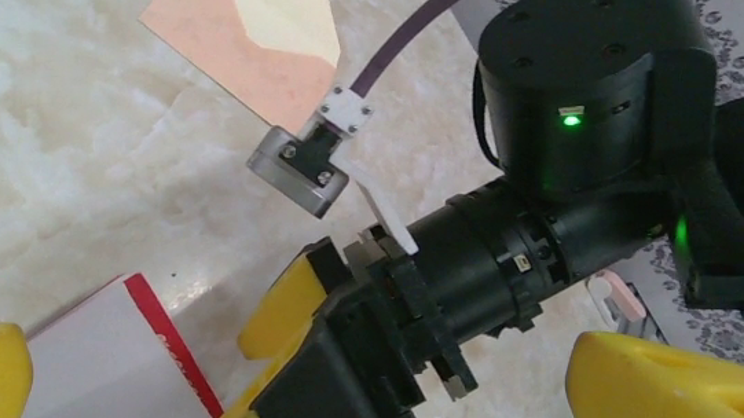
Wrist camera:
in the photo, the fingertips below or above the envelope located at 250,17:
below
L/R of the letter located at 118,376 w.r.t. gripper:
left
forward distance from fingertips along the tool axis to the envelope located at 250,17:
39 centimeters
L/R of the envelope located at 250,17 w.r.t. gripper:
left
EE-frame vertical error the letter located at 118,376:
down 15 centimeters
